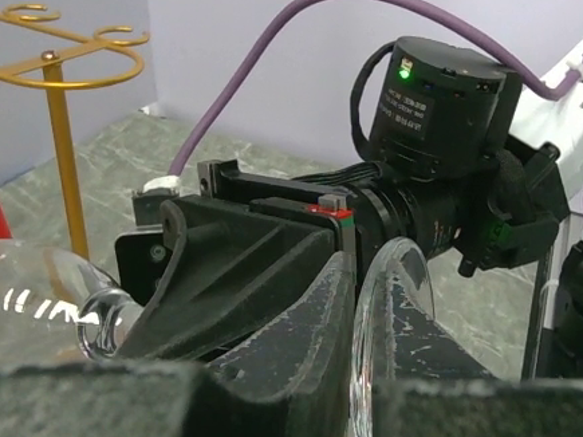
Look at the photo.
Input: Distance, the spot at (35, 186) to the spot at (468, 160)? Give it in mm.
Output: ~712 mm
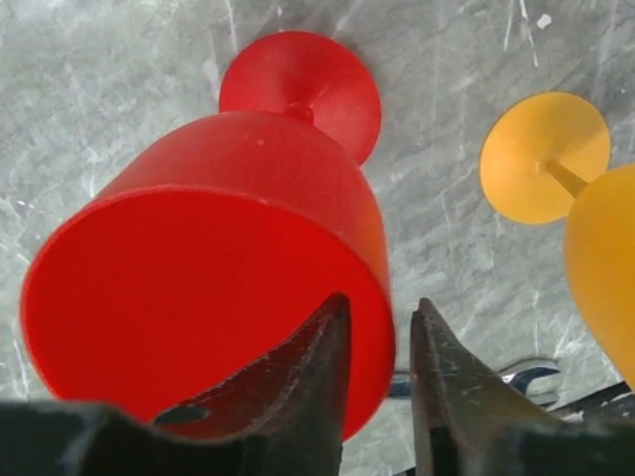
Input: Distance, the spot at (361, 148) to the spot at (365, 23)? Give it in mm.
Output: ~57 mm
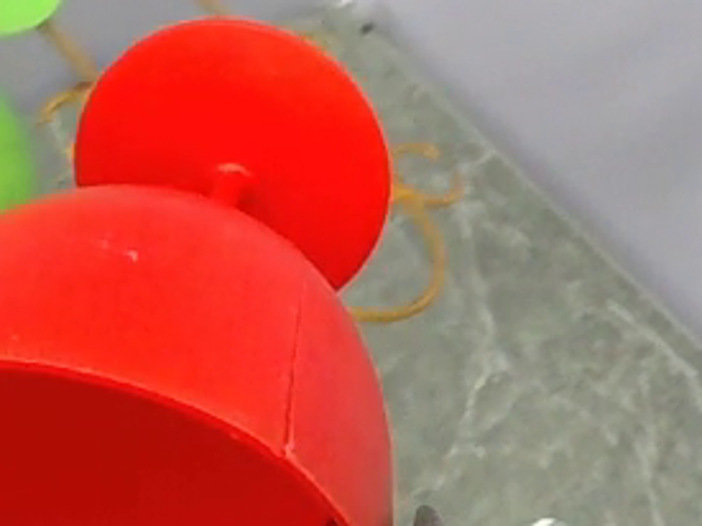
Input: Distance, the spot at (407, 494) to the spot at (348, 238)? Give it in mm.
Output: ~523 mm
